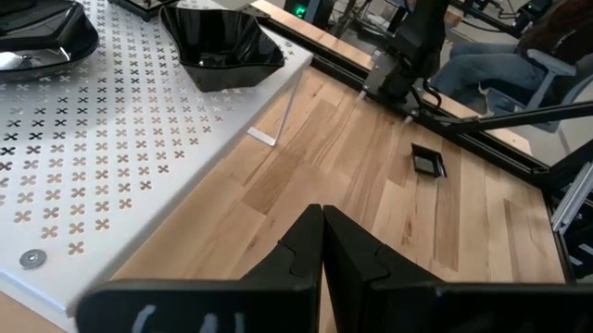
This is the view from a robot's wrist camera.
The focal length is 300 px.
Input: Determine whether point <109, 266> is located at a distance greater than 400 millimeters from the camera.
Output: No.
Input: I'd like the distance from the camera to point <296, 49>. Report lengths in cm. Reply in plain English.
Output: Point <296, 49> lies at roughly 34.5 centimeters from the camera.
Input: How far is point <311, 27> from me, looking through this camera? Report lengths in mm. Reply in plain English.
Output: From the lens, point <311, 27> is about 750 millimeters away.
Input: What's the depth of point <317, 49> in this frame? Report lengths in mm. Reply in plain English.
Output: The estimated depth of point <317, 49> from the camera is 663 millimeters.
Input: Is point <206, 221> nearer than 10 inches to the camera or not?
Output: No.
